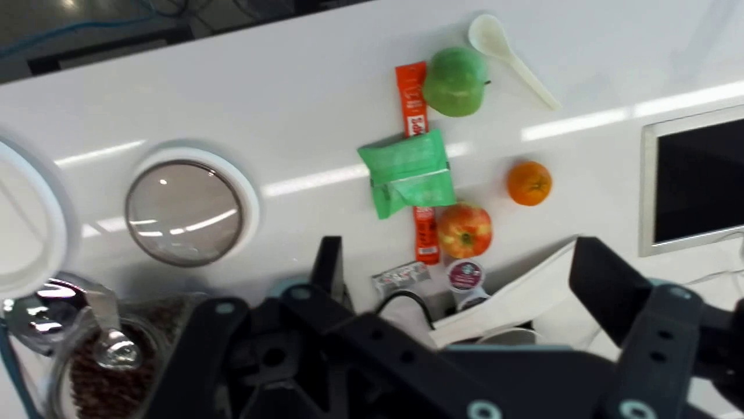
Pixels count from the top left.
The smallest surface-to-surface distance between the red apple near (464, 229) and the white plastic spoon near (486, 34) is 5 inches.
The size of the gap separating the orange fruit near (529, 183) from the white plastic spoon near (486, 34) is 3 inches.
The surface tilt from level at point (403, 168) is 13 deg.
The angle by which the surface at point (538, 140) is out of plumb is 90 deg.
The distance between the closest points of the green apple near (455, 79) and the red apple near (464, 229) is 4 inches.
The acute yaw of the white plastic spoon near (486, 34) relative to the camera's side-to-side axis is 40 deg.
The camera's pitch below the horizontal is 68 deg.
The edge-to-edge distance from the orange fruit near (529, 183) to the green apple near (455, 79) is 4 inches.
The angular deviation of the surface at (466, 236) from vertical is 84 deg.
